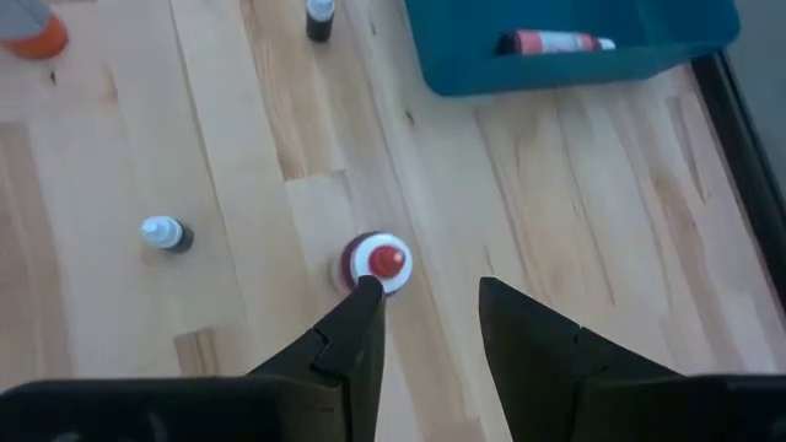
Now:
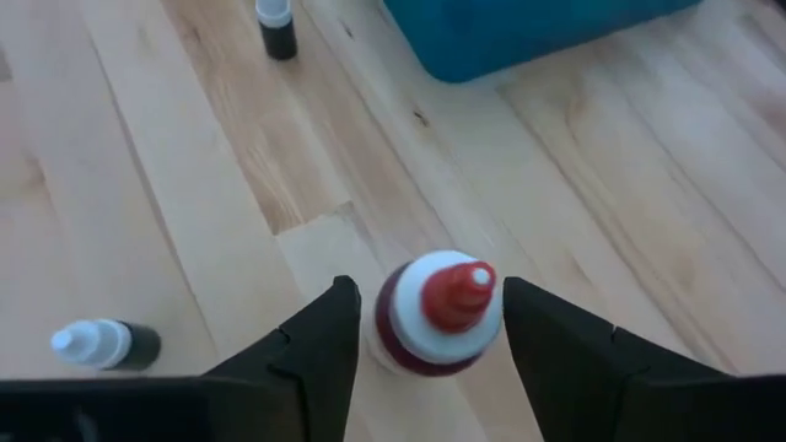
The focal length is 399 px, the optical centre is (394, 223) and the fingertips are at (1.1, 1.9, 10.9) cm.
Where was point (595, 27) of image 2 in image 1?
[563, 79]
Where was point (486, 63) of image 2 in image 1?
[473, 87]
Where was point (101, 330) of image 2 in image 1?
[170, 225]
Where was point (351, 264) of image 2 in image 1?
[335, 216]
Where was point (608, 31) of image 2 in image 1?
[572, 84]
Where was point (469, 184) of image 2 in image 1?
[431, 178]
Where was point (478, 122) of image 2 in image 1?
[451, 131]
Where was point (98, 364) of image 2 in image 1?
[165, 245]
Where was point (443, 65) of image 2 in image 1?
[440, 80]
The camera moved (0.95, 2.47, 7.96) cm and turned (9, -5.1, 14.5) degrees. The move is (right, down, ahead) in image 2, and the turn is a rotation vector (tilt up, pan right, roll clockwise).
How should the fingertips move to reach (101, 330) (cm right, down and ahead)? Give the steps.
In image 1: (170, 225)
Lens distortion: small
Without the rotation = (170, 225) rotated by (-9, 5.1, -14.5) degrees = (225, 337)
Parallax in x = 225 - 101 = 124 px
Pixels from centre = 225 - 394 = -169 px
Depth = (focal length * move right - pixels from centre * move ahead) / parallax = (399 * 0.95 - (-169) * 7.96) / 124 = (379.05 - (-1345.24)) / 124 = 1724.29 / 124 = 13.9 cm
Right of the camera = (x - centre x) * depth / focal length = (101 - 394) * 13.9 / 399 = -10.2 cm
Down from the camera = (y - centre y) * depth / focal length = (330 - 223) * 13.9 / 399 = 3.7 cm
Offset = (right, down, depth) - fingertips = (-10.2, 3.7, 13.9) - (1.1, 1.9, 10.9) = (-11.3, 1.8, 3.0) cm
If I closed now, would that point be between the fingertips? no
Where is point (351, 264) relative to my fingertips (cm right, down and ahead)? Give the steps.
In image 1: (335, 216)
Lens distortion: small
Without the rotation = (335, 216) rotated by (-9, 5.1, -14.5) degrees = (378, 289)
Parallax in x = 378 - 351 = 27 px
Pixels from centre = 378 - 394 = -16 px
Depth = (focal length * move right - pixels from centre * move ahead) / parallax = (399 * 0.95 - (-16) * 7.96) / 27 = (379.05 - (-127.36)) / 27 = 506.41 / 27 = 18.8 cm
Right of the camera = (x - centre x) * depth / focal length = (351 - 394) * 18.8 / 399 = -2.0 cm
Down from the camera = (y - centre y) * depth / focal length = (264 - 223) * 18.8 / 399 = 1.9 cm
Offset = (right, down, depth) - fingertips = (-2.0, 1.9, 18.8) - (1.1, 1.9, 10.9) = (-3.1, 0.0, 7.9) cm
If I closed now, would that point be between the fingertips? no
